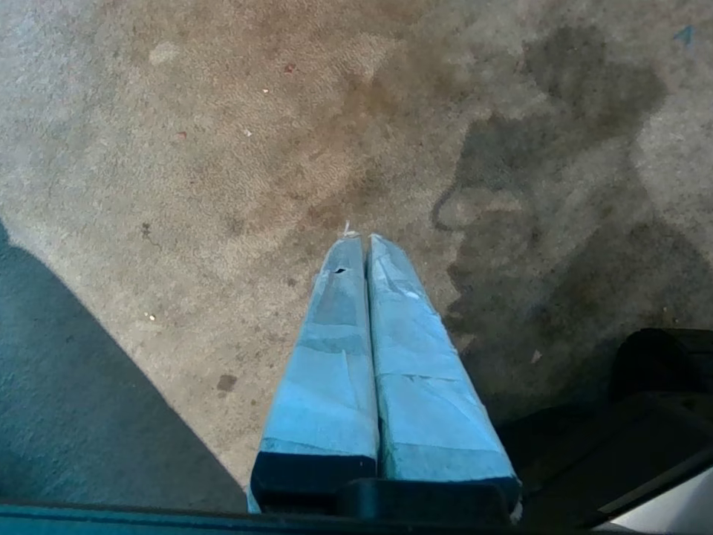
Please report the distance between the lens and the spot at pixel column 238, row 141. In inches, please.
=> Approximately 18.1 in.
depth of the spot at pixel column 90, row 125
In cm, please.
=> I'd say 45.0 cm.
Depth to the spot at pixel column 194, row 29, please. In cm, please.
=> I'd say 43.7 cm.
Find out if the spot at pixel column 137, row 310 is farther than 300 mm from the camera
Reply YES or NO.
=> YES.
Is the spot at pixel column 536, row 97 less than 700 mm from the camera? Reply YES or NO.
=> YES.
